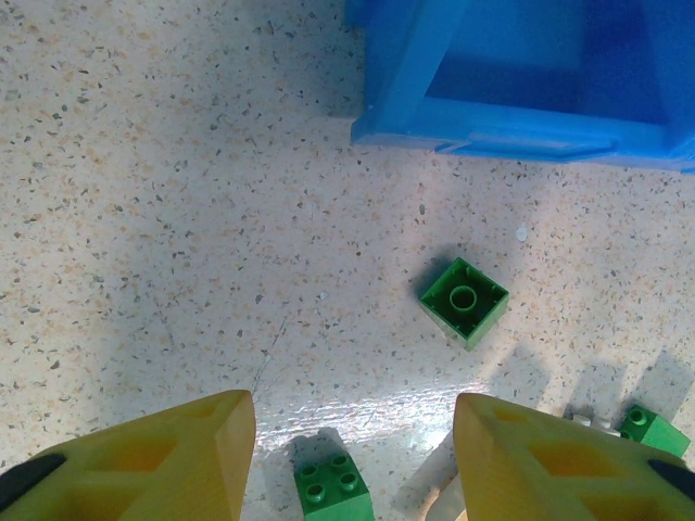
Tracing a straight line with your finger from the upside-down green brick at (465, 301) toward the studded green brick at (332, 491), do you move right or left?
left
Pulling the upside-down green brick at (465, 301) to centre it in the picture: is the leading edge its right or left side?
left
